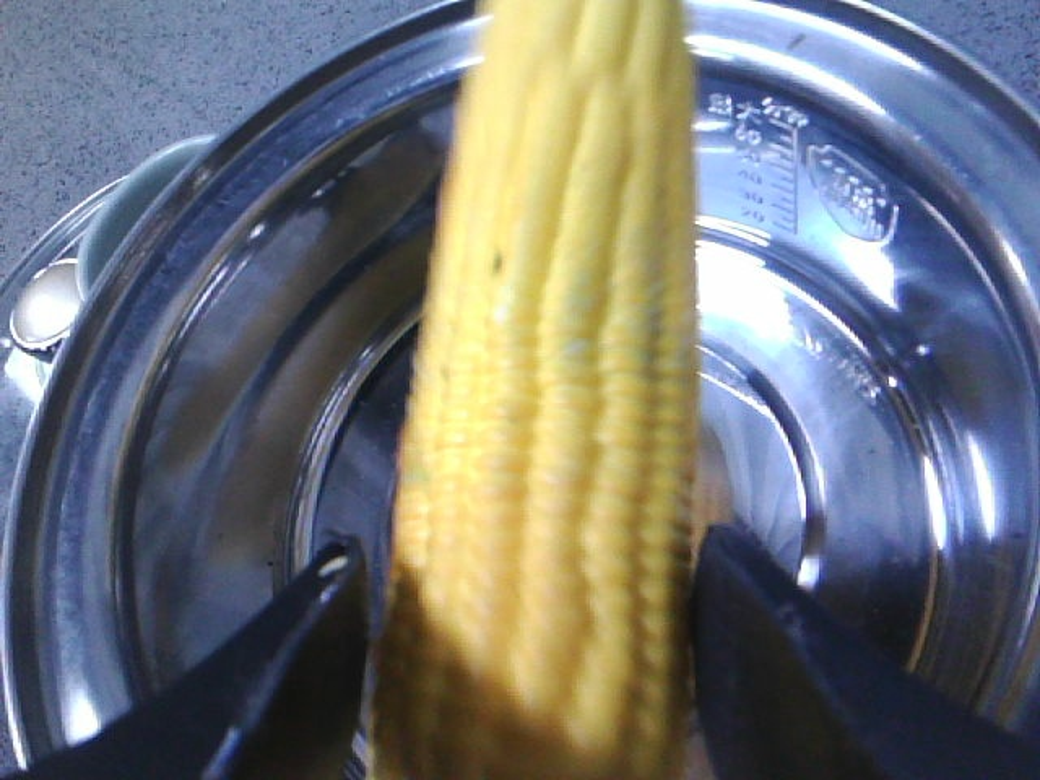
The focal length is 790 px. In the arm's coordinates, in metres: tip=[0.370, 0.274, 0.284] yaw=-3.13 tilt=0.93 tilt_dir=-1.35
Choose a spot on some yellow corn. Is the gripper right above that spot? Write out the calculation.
Yellow corn: at (561, 374)
Where the gripper would land: (530, 588)
Gap right in the picture ≈ 0.011 m
Gap up in the picture ≈ 0.022 m
Picture right, in the arm's axes = (cos(yaw), sin(yaw)) = (cos(-3.13), sin(-3.13)) = (-1.000, -0.012)
Picture up, in the arm's axes = (-sin(yaw), cos(yaw)) = (0.012, -1.000)
Move = gap right × picture right + gap up × picture up = 0.011 × (-1.000, -0.012) + 0.022 × (0.012, -1.000) = (-0.011, -0.022) m
Target = tip + move = (0.370, 0.274) + (-0.011, -0.022) = (0.359, 0.252) m
Length of the move = √((-0.011)² + (-0.022)²) = 0.025 m
Lined up (within 0.02 m)? 0.025 ≥ 0.02, so no
